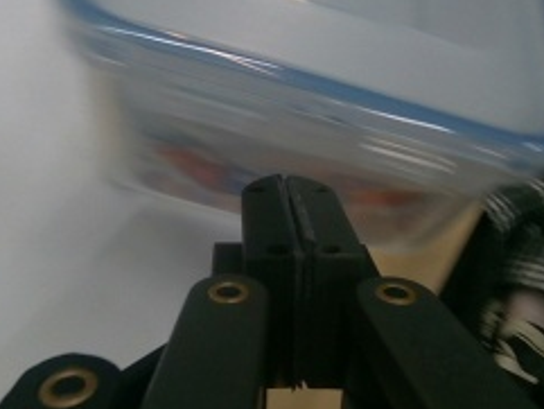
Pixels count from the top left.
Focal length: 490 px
**Question:** Between point (x=396, y=403) and point (x=39, y=66), what's the distance? (in millimetres)
**Answer:** Around 164 millimeters.

**Question:** Depth estimate for point (x=396, y=403), please. (in millimetres)
**Answer:** Around 63 millimeters.

**Question:** Depth estimate for point (x=39, y=66), please. (in millimetres)
**Answer:** Around 171 millimeters.

**Question:** Which of the two, point (x=296, y=276) or point (x=3, y=96), is further from the camera?
**Answer:** Point (x=3, y=96).

**Question:** Does point (x=328, y=303) sit beyond the 200 millimeters mark from the camera?
**Answer:** No.

**Question:** the depth at point (x=147, y=312)? (in millimetres)
**Answer:** Around 137 millimeters.

**Question:** Is point (x=145, y=199) less than 220 millimeters from the camera?
**Answer:** Yes.

**Question:** Judging from the image, how far is point (x=328, y=303) from point (x=147, y=312)? (in millimetres)
**Answer:** Around 69 millimeters.

